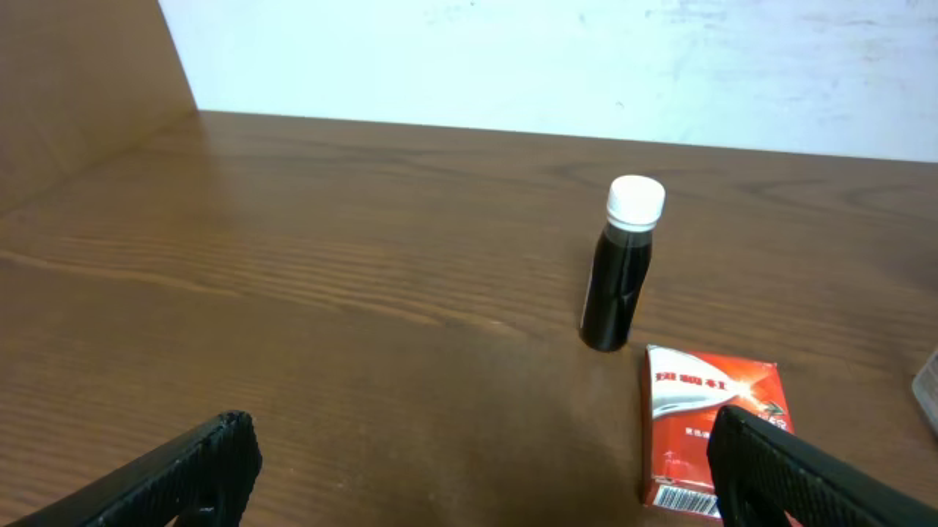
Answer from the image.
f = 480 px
Aligning the TCP with the bottle seen at (636, 192) requires a shift to the right.
Relative to the end effector, the red box seen at (695, 381) falls on the right.
The forward offset of the red box seen at (695, 381) from the gripper's fingertips along the tool axis is 0.133 m.
